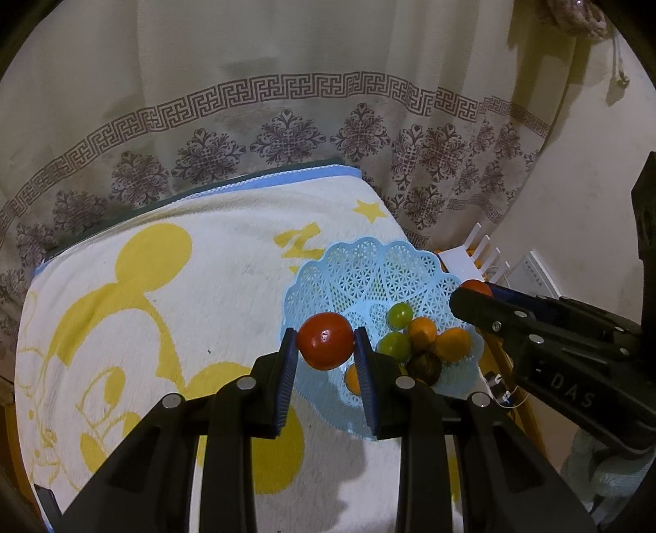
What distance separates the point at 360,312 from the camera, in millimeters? 292 mm
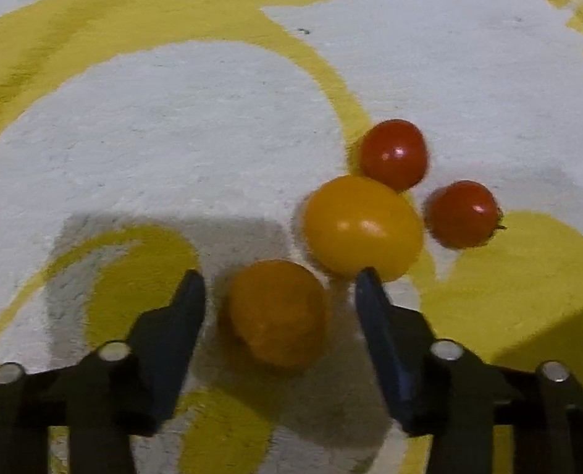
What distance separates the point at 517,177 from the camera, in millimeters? 160 mm
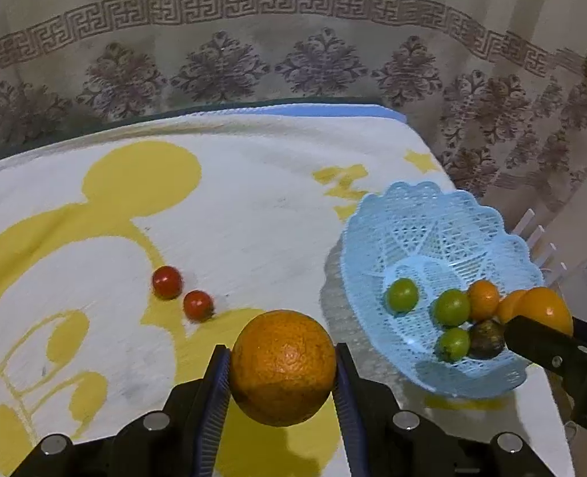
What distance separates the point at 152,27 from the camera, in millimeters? 384 mm
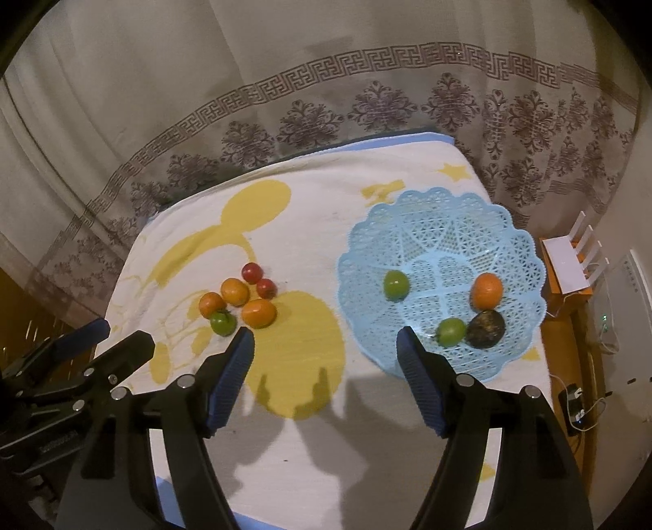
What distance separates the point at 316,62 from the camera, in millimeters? 345 mm
